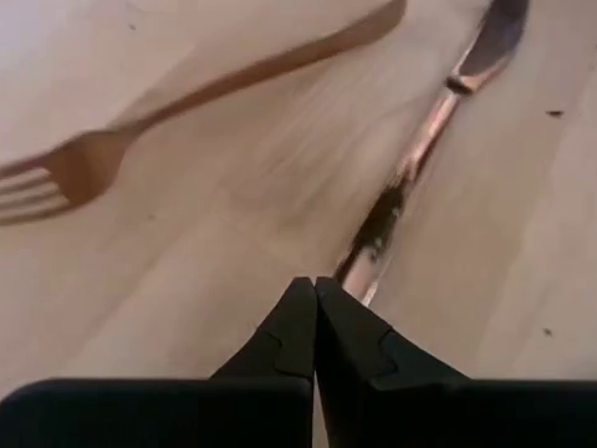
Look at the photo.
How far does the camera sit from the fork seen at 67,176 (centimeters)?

Approximately 12.1 cm.

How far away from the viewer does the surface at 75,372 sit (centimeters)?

Approximately 10.0 cm.

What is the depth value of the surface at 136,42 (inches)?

Approximately 5.9 in.

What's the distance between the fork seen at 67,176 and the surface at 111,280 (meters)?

Approximately 0.037 m.

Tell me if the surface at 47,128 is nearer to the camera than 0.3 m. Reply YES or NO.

YES.

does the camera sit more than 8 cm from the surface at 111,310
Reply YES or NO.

YES.

